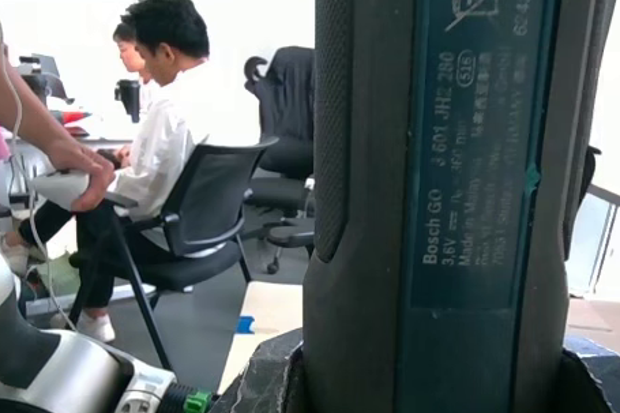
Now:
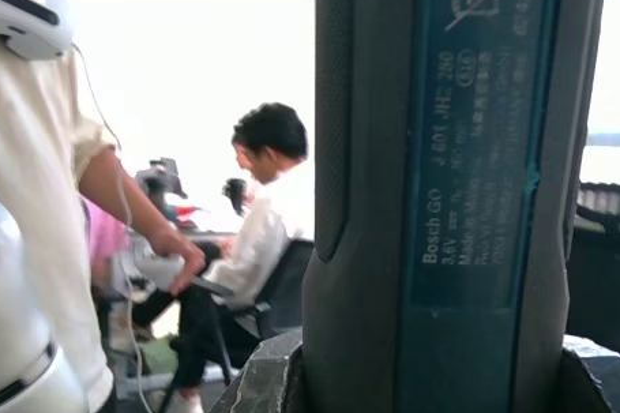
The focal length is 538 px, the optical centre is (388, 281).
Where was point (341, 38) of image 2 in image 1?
on the gripper
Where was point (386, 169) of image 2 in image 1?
on the gripper
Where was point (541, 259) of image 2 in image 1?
on the gripper
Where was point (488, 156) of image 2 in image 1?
on the gripper
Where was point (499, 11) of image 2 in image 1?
on the gripper
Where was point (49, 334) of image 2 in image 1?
out of view
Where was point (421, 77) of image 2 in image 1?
on the gripper
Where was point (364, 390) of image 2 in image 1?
on the gripper
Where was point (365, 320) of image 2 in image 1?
on the gripper
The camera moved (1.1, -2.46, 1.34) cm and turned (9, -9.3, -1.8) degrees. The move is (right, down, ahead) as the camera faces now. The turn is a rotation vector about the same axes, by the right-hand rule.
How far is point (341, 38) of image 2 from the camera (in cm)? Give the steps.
In image 1: it moves with the camera, so can't triangulate
Estimated depth ≈ 6.2 cm
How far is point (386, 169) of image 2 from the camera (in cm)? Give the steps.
In image 1: it moves with the camera, so can't triangulate
Estimated depth ≈ 6.1 cm
